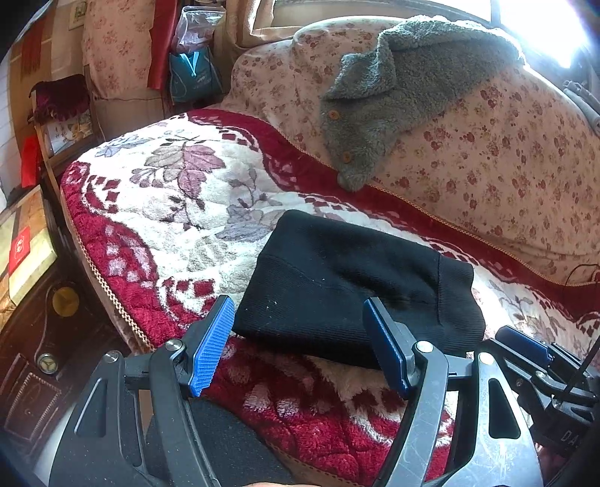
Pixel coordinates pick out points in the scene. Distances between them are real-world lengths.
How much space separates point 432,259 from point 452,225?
0.309 meters

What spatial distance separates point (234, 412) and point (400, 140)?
0.574 meters

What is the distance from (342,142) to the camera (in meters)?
0.493

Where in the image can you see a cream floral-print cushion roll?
(488, 157)

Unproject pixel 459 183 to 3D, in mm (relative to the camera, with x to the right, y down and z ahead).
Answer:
(363, -138, 410)

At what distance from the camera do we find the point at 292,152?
52.8 cm

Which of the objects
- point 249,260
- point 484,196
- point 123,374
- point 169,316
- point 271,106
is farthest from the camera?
point 271,106

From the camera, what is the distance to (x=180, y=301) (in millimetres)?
249

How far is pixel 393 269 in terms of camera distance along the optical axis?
0.217m

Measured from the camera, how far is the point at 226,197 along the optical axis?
401mm

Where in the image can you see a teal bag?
(189, 77)

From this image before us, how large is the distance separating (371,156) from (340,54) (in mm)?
325

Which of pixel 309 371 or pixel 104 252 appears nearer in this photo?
pixel 309 371

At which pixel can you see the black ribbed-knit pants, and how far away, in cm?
[349, 285], 21.2 cm

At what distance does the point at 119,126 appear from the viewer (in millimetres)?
843

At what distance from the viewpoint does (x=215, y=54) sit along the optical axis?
27.30 inches

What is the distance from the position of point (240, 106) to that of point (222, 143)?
33.6 cm

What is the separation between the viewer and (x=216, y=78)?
0.727 m

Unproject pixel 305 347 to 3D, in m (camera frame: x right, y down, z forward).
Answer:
(0.007, 0.078, 0.165)
